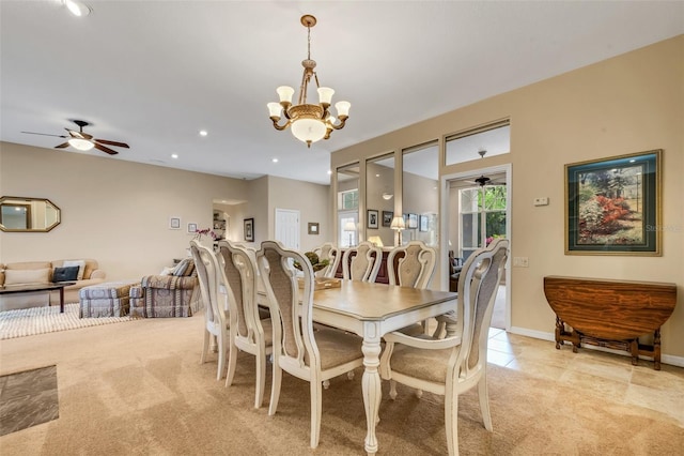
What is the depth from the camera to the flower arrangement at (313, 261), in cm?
260.0
